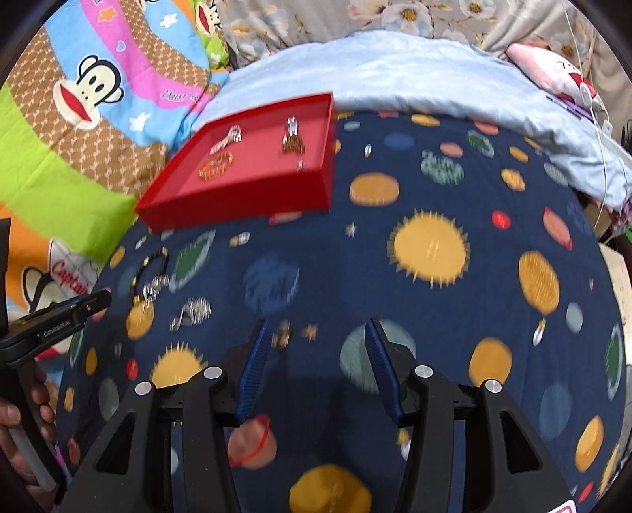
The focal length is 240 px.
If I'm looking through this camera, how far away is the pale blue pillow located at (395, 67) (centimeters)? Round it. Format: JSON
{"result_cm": 43}
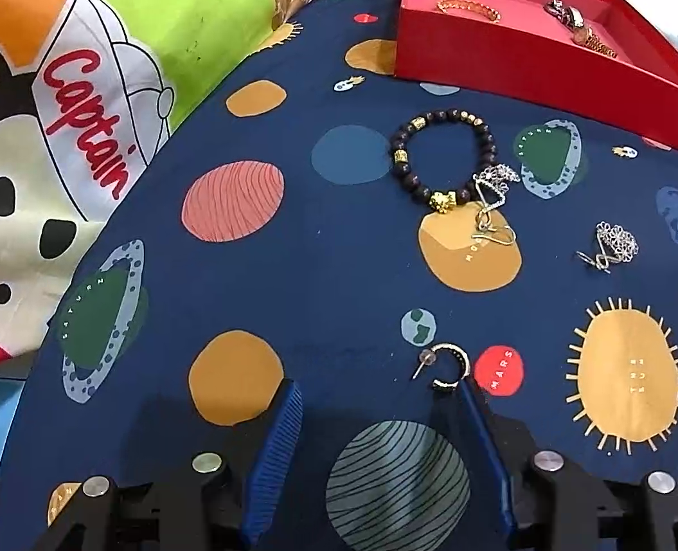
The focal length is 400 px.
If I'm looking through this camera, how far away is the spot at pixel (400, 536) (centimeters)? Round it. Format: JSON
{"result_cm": 11}
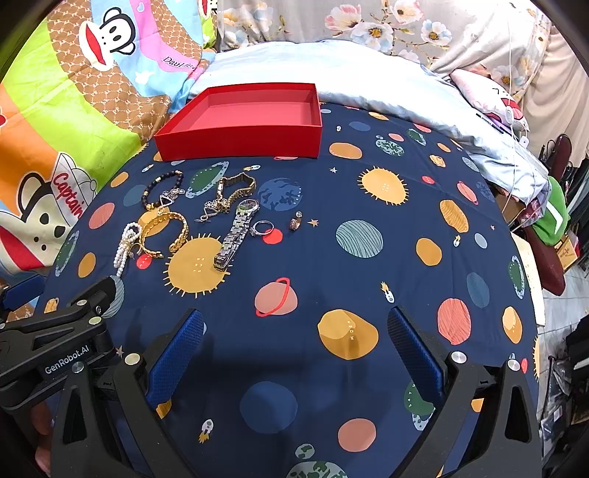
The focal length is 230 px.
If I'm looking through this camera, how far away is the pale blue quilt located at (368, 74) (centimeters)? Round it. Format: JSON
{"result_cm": 58}
